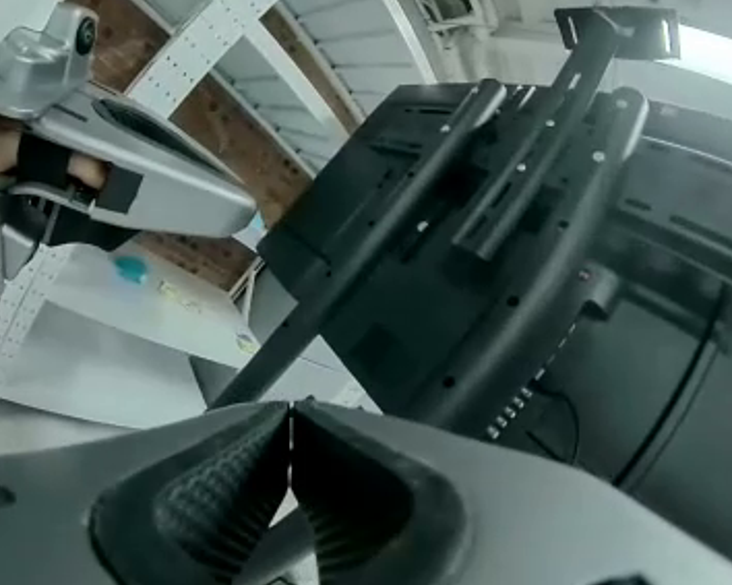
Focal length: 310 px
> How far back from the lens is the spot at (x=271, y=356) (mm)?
401
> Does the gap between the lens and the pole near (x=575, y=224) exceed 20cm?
yep
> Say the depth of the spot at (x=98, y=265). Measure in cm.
74.8
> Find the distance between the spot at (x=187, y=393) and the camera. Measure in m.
1.270
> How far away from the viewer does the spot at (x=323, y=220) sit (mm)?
687
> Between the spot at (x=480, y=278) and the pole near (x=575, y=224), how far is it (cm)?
15.3
